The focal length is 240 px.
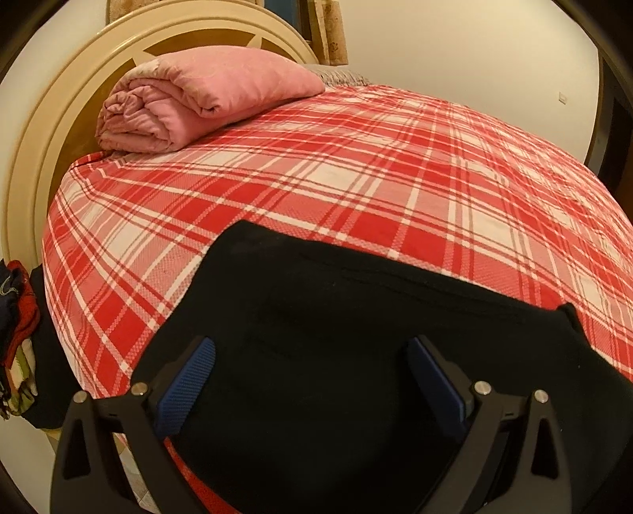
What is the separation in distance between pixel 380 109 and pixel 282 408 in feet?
2.130

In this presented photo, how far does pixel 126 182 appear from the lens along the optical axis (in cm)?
30.3

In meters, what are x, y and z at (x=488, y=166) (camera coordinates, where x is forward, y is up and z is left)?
(0.289, 0.169, -0.292)

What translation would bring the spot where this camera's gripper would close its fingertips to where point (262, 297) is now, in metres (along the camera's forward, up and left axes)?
(-0.002, 0.020, 0.025)

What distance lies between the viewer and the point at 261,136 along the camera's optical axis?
1.147 ft

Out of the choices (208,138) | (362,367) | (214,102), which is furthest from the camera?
(208,138)

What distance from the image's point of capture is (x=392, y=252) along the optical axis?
6.43 inches

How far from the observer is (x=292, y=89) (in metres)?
0.499

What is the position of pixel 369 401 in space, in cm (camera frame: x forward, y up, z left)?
(9.6, -6.0, -2.7)

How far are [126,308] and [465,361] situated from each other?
0.787ft

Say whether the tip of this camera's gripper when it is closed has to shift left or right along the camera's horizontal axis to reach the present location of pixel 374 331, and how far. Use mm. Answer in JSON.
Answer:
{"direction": "right", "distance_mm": 32}

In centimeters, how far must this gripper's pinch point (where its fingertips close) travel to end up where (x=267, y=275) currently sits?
3.9

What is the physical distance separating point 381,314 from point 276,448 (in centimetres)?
8.3

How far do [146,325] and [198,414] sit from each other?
8.8 cm

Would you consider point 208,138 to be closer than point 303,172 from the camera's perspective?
No

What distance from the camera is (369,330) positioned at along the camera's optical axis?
0.115 m

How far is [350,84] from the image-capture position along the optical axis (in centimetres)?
86.1

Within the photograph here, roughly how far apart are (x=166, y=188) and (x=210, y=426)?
0.909 feet

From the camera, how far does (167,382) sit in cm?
7.1

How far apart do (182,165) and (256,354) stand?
31.4cm

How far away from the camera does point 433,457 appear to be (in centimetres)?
7.5

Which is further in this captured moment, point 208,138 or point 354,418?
point 208,138

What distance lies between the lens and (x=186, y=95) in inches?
11.73

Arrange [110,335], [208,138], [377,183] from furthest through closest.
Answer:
1. [208,138]
2. [377,183]
3. [110,335]

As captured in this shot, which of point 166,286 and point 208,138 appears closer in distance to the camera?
point 166,286

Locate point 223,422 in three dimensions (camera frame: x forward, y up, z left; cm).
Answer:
(9.4, -7.3, 4.1)

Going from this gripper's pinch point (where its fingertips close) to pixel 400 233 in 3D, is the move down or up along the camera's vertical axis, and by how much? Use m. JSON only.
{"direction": "up", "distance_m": 0.062}
